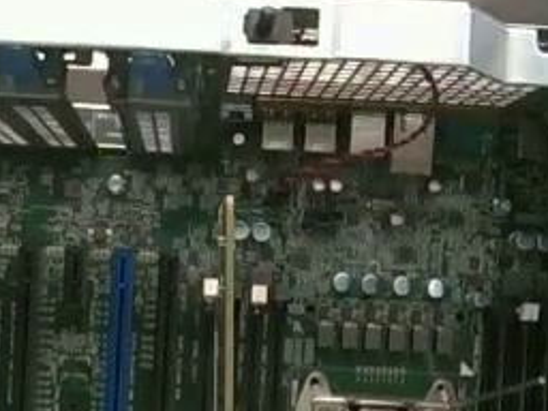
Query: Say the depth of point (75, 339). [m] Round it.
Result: I'd say 0.36 metres.
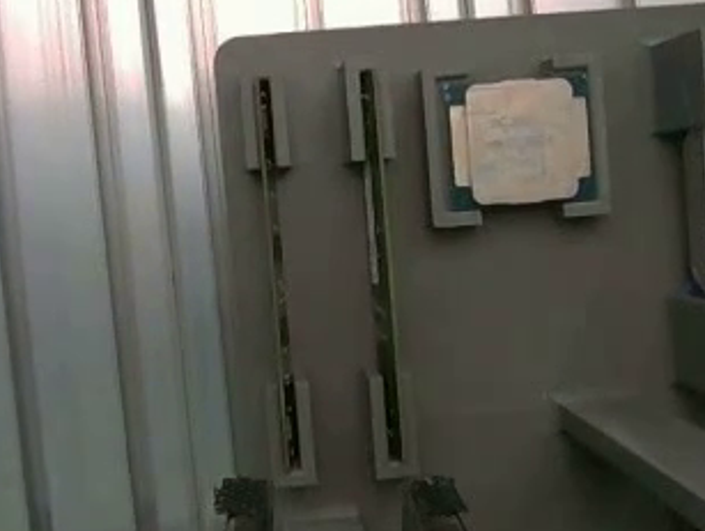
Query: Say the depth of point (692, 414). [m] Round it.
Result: I'd say 0.35 metres.
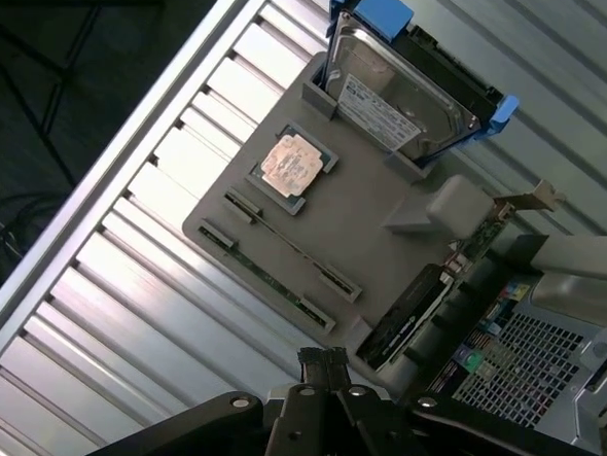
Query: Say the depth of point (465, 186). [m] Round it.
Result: I'd say 0.23 metres.
